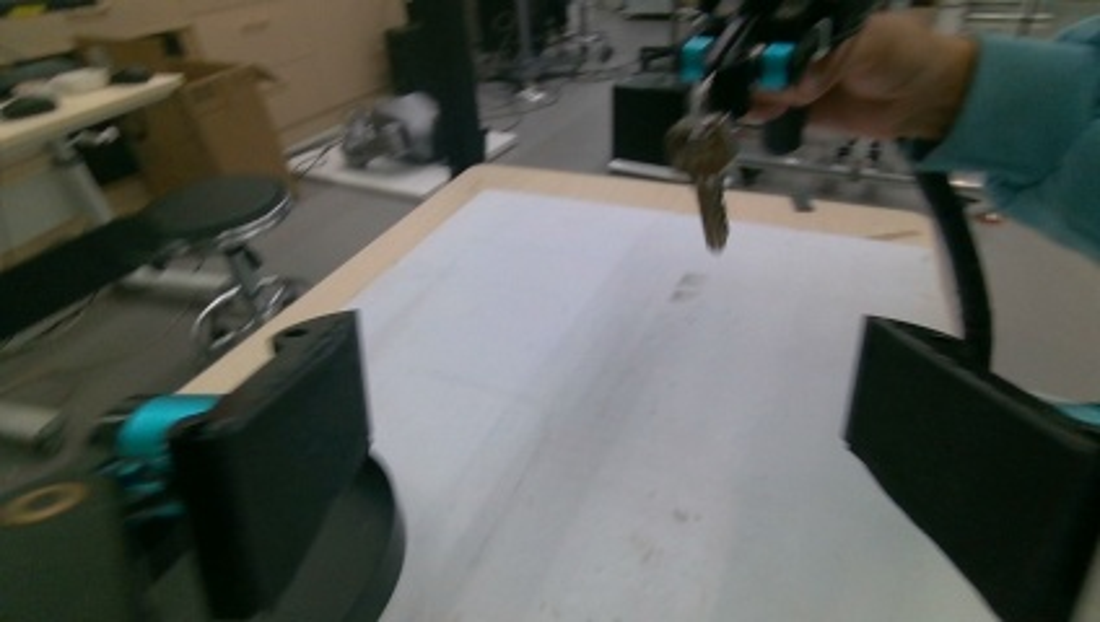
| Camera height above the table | 0.298 metres |
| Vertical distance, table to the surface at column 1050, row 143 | 0.202 metres |
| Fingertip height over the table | 0.226 metres |
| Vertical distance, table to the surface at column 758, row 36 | 0.251 metres |
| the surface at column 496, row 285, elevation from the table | 0.000 metres |
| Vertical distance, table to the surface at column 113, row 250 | 0.182 metres |
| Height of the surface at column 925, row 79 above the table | 0.222 metres |
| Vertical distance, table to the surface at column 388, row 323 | 0.000 metres |
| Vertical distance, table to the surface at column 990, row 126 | 0.205 metres |
